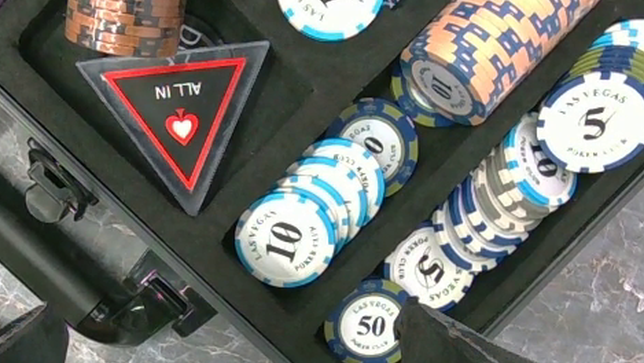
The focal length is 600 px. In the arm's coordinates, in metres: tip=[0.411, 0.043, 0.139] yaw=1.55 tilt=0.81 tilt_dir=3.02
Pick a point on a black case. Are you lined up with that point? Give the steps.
Black case: pixel (3, 55)
Spot straight below the gripper: (211, 276)
Gap right in the image ~ -0.075 m
Gap up in the image ~ 0.080 m
Image right, in the arm's axes = (cos(yaw), sin(yaw)) = (cos(1.55), sin(1.55)) = (0.021, 1.000)
Image up, in the arm's axes = (-sin(yaw), cos(yaw)) = (-1.000, 0.021)
Move = gap right * image right + gap up * image up = -0.075 * (0.021, 1.000) + 0.080 * (-1.000, 0.021) = (-0.082, -0.073) m
New position = tip + move = (0.411, 0.043) + (-0.082, -0.073) = (0.329, -0.030) m
Distance to move = sqrt((-0.082)**2 + (-0.073)**2) = 0.110 m
Lined up (within 0.02 m)? 0.110 >= 0.02, so no
